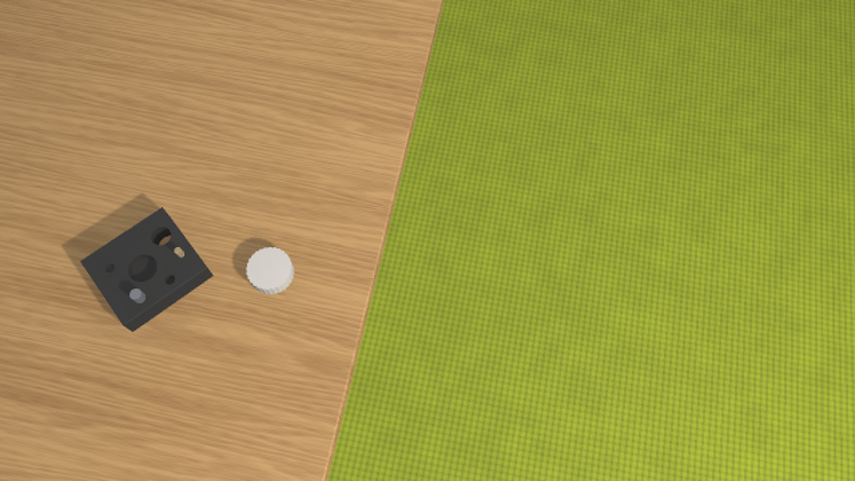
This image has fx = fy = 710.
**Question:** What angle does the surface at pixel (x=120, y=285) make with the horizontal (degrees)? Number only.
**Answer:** 0

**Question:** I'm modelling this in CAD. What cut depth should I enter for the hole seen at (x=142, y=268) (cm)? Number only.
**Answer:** 1.2

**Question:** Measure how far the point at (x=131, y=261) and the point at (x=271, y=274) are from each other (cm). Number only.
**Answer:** 16.4

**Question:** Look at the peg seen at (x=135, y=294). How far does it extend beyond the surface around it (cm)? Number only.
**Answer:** 1.5

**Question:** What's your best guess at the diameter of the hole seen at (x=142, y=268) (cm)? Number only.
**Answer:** 3.4

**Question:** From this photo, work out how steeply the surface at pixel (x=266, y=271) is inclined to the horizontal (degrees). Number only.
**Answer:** 0

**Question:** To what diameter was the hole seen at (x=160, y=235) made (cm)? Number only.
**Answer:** 2.4

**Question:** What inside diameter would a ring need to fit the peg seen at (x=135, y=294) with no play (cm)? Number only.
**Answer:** 1.3

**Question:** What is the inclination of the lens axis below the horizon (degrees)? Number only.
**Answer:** 68

